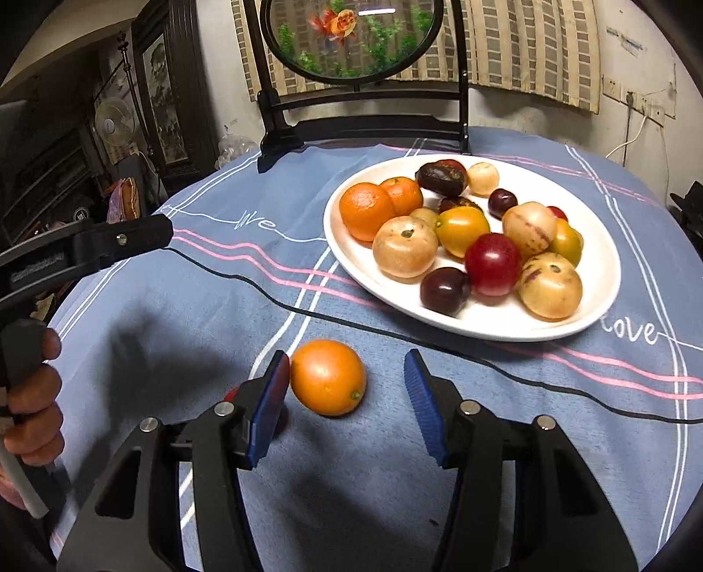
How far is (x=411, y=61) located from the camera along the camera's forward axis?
28.9 centimetres

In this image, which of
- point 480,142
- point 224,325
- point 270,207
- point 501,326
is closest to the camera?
point 501,326

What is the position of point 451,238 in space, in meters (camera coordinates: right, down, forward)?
(0.071, -0.034, 0.174)

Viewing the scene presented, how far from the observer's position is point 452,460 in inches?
2.45

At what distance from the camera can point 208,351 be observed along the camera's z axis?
16.9 cm

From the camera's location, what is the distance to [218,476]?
0.05 m

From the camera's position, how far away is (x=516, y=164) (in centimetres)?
30.6

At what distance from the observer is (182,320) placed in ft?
0.63

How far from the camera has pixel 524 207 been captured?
0.460 feet

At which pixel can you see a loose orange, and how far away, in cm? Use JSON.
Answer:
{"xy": [327, 377], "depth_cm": 11.7}

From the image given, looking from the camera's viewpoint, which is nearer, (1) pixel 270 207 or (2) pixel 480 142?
(1) pixel 270 207

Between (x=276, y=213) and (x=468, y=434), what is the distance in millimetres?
279

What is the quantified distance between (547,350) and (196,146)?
1.64 metres

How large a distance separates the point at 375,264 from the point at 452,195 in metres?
0.10

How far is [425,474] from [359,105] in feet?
3.90

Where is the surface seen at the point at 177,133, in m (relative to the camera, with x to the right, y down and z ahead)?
(-0.995, -0.897, 1.159)

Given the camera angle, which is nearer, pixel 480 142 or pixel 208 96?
pixel 480 142

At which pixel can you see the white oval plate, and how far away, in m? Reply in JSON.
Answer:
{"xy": [347, 264], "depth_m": 0.159}

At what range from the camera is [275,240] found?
24.6cm
